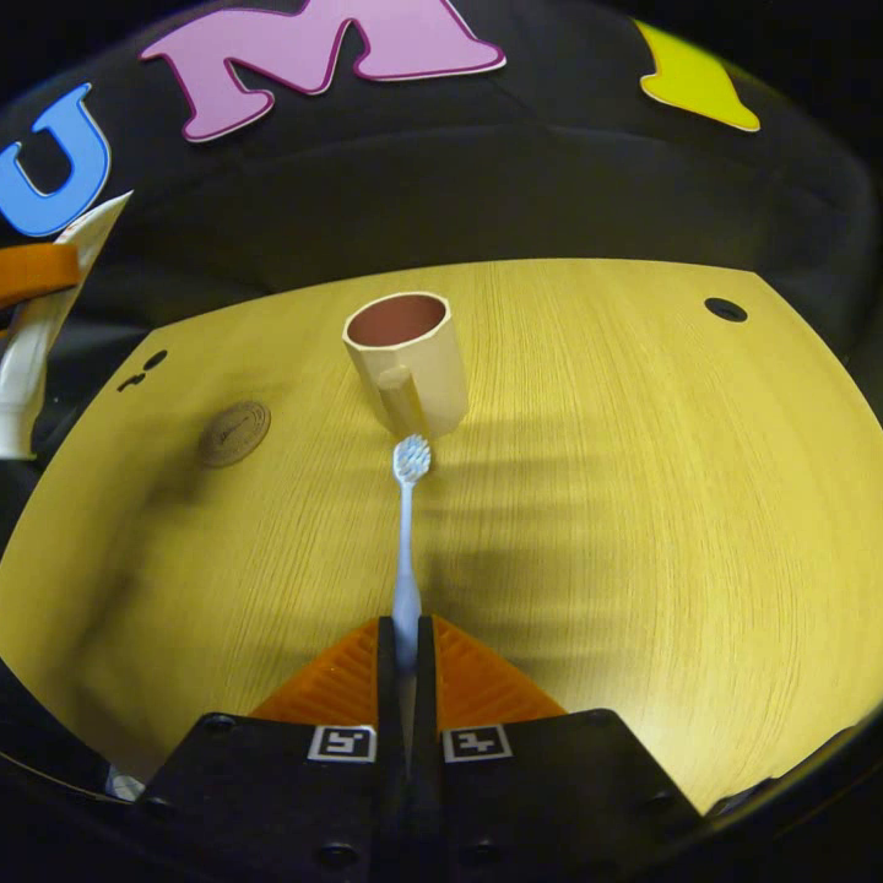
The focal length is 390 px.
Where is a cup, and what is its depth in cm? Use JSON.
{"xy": [402, 345], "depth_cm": 24.3}
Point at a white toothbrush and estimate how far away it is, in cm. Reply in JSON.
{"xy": [418, 451], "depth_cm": 17.9}
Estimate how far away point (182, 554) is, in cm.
30.1
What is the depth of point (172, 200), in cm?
35.6
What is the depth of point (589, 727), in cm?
5.7
